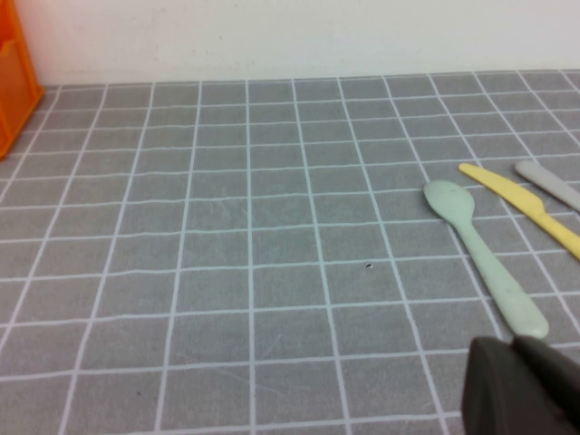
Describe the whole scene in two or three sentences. A grey tiled surface with pale grout lines fills most of the view, with a white wall or edge behind it. On the right lie a pale green spoon, a yellow knife and a grey utensil that is partly out of view. Part of an orange object shows at the top left, and a dark gripper is at the bottom right.
What distance is the pale green spoon seen at <486, 254> from the camera at? I need it in centimetres. Leave out the unit. 39.4
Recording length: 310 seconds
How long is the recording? The recording is 310 seconds long.
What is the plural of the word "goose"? The plural of "goose" is "geese".
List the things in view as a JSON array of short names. ["pale green spoon", "yellow knife", "grey utensil", "orange object", "grey tiled surface", "dark gripper"]
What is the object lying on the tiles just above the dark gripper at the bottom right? A pale green spoon
